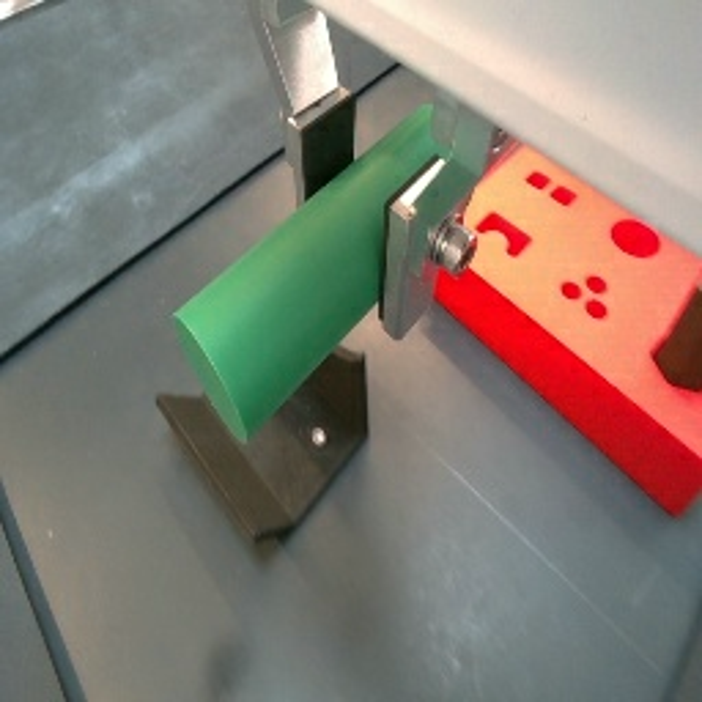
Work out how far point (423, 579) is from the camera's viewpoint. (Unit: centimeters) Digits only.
27.5
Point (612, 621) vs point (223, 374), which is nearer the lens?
point (223, 374)
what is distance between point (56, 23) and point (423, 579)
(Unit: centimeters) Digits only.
52.0
